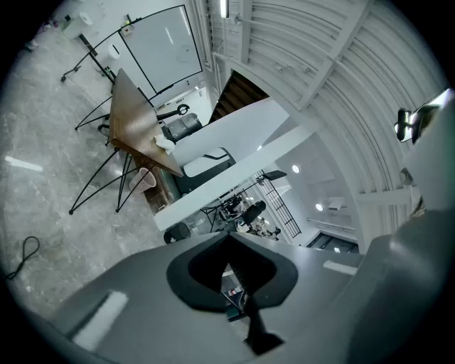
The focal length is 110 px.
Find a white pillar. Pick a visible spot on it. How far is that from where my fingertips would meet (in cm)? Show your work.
Where the fingertips would meet: pixel (235, 229), depth: about 11.0 cm
White pillar: pixel (269, 153), depth: about 128.7 cm
Ahead = object depth - fingertip depth = 128.7 - 11.0 = 117.7 cm
Right of the fingertips: about 51.3 cm
Down from the fingertips: about -39.0 cm
Total distance = sqrt(ahead^2 + right^2 + down^2) = sqrt(117.7^2 + 51.3^2 + (-39.0)^2) = 134.2 cm
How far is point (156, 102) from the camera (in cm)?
275.8
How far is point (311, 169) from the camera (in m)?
5.28
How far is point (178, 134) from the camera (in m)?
2.56
